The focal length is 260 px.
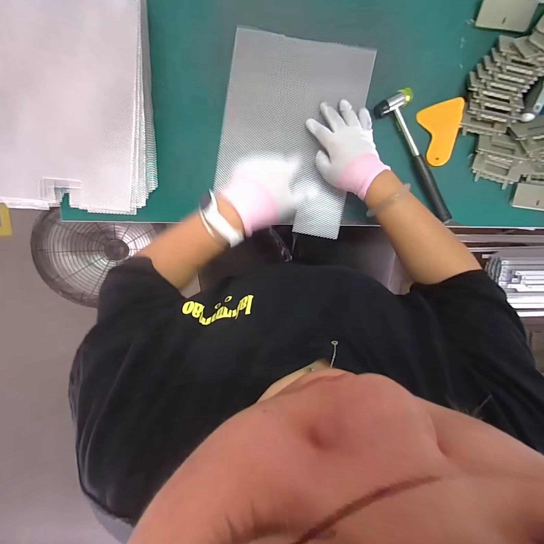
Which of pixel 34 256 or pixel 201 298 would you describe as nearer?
pixel 201 298

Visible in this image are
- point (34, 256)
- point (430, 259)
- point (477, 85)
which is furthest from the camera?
point (34, 256)

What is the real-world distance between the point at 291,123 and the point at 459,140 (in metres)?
0.303

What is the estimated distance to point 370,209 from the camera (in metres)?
0.428

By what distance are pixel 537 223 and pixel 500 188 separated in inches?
5.03

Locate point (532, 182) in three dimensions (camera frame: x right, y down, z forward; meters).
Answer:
(0.470, -0.162, 0.468)

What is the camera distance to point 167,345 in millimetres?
263

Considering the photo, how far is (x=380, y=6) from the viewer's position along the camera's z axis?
1.536 feet

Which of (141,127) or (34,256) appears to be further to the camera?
(34,256)

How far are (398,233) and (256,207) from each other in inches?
8.71

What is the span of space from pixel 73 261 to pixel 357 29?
3.459 feet

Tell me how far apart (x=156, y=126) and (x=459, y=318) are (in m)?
0.566

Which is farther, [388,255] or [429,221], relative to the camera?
[388,255]

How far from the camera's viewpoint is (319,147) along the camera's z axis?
47.0 centimetres

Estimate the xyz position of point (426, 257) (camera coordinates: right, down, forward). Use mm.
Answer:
(220, -21, 368)

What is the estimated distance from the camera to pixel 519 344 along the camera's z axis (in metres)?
0.282

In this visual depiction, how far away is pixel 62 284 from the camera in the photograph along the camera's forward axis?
2.994 feet

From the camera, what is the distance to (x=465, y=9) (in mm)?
432

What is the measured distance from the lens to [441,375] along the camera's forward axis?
231mm

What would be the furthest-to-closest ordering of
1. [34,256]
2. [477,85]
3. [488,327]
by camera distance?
[34,256] → [477,85] → [488,327]

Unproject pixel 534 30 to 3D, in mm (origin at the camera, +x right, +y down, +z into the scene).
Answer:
(424, -390, 419)

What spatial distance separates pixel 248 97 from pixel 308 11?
20.1 centimetres

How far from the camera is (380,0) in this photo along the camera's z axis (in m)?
0.465
